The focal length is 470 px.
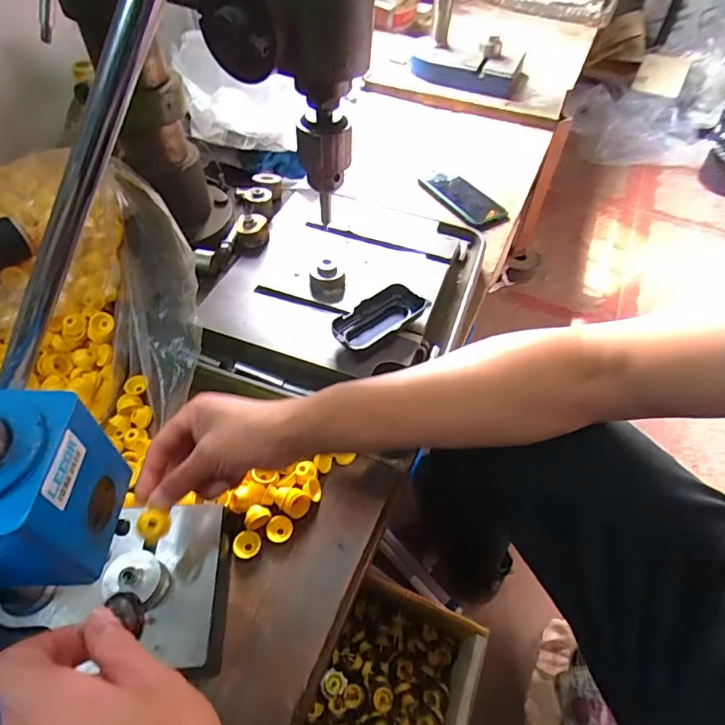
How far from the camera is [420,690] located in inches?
23.19

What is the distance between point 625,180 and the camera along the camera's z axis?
1590 millimetres

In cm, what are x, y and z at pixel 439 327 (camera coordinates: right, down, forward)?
(9.7, -4.4, 59.0)

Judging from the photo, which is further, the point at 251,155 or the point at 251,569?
the point at 251,155

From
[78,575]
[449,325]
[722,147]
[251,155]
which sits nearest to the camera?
[78,575]

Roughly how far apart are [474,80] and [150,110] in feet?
2.45

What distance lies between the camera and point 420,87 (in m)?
1.02

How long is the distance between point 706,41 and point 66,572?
2.12m

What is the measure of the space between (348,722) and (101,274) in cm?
62.8

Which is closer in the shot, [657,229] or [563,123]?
[563,123]

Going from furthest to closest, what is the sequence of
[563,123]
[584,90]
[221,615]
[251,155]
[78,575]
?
[584,90]
[563,123]
[251,155]
[221,615]
[78,575]

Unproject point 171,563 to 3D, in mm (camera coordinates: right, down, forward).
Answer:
(-158, 166, 386)

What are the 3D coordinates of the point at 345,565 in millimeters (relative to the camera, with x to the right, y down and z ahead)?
(-16, 189, 433)

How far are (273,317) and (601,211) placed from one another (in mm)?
1359

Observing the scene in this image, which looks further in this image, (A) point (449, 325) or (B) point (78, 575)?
(A) point (449, 325)

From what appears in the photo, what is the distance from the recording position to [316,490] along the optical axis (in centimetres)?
46.8

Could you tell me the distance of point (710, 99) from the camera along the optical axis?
1601 millimetres

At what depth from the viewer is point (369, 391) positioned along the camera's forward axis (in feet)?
1.20

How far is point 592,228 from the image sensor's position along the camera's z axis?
143.9cm

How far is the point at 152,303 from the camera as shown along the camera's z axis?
53.8cm

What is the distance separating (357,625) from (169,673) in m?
0.48

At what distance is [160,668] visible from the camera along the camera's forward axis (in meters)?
0.23

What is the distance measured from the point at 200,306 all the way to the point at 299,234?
174 millimetres
